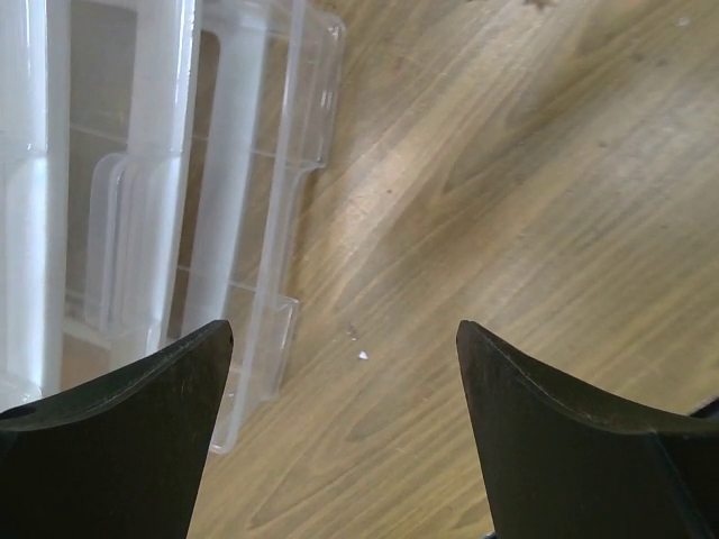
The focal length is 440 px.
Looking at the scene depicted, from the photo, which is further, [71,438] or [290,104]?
[290,104]

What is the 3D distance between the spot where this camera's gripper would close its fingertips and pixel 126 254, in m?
0.111

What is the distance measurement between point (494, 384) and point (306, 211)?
0.583ft

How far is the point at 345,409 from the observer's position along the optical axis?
0.955 ft

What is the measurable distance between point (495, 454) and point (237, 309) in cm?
21.4

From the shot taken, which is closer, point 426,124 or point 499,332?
point 426,124

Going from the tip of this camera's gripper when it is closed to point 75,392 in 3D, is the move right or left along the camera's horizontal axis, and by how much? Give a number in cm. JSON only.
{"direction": "left", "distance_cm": 5.1}

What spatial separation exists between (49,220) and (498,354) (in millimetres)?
143

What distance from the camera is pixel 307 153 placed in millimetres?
251

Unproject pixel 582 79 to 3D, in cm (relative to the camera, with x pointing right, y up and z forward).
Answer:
(10.7, 9.5, 21.2)

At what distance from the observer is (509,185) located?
23.2 cm

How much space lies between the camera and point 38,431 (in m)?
0.061

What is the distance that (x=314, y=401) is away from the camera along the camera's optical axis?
295 millimetres

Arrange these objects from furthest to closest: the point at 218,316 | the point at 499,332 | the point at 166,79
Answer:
the point at 218,316
the point at 499,332
the point at 166,79

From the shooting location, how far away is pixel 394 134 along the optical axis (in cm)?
23.9

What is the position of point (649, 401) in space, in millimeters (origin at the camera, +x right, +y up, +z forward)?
(162, -71, 246)

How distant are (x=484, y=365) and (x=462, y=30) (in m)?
0.177

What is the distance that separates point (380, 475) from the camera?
299 millimetres

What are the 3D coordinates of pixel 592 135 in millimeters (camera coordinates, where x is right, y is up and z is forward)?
(115, 70, 217)

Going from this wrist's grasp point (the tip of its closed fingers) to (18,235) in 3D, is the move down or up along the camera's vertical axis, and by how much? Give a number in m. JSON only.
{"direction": "up", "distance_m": 0.031}

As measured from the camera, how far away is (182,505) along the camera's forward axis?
0.110m

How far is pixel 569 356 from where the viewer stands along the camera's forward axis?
9.81 inches

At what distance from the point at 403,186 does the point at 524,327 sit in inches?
4.14

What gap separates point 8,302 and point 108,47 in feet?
0.549

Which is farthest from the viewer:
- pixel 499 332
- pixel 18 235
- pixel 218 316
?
pixel 218 316

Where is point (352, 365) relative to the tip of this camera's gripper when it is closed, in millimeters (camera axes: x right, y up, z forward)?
(0, -39, 132)

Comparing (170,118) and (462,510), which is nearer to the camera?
(170,118)
